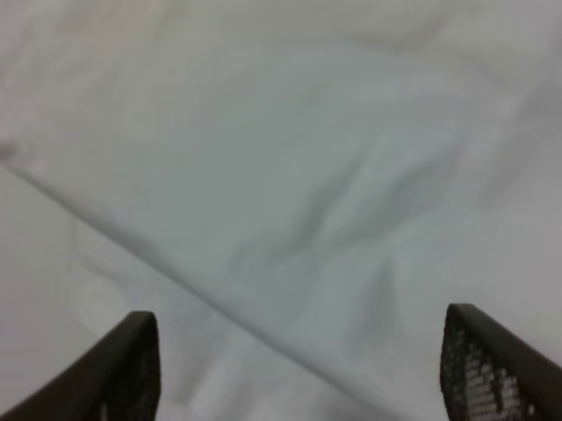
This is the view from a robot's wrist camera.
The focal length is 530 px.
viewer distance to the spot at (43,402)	83 millimetres
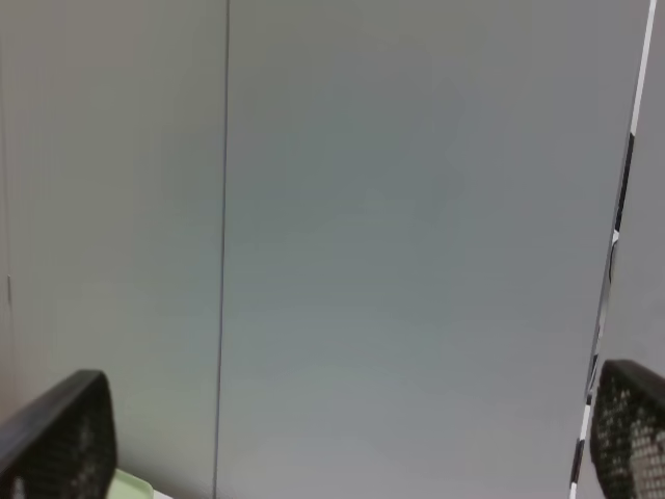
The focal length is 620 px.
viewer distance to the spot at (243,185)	571 millimetres
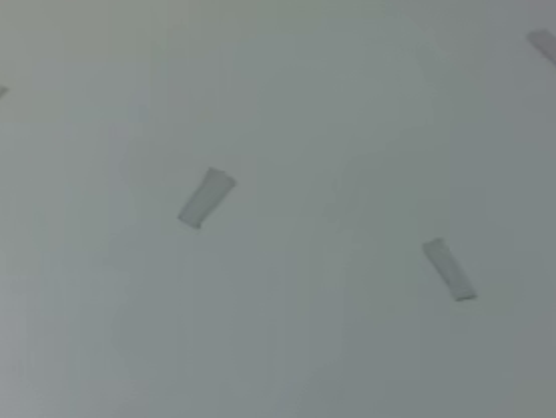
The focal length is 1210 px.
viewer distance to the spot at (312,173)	474 millimetres
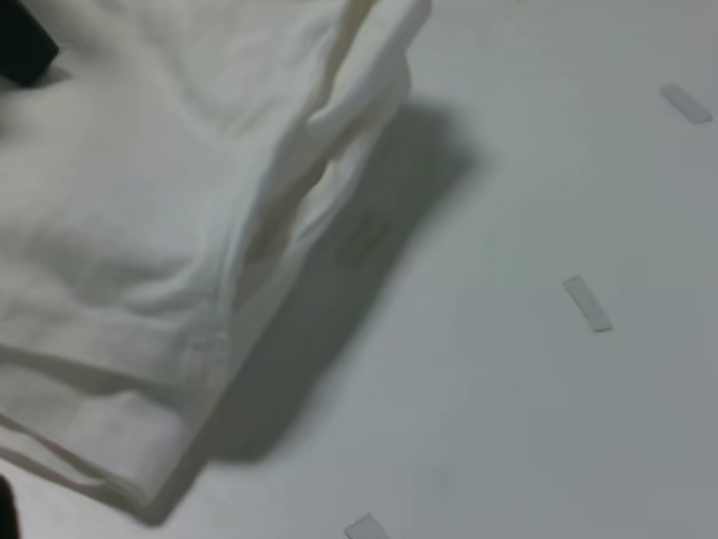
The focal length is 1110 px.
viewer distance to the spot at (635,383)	423 millimetres
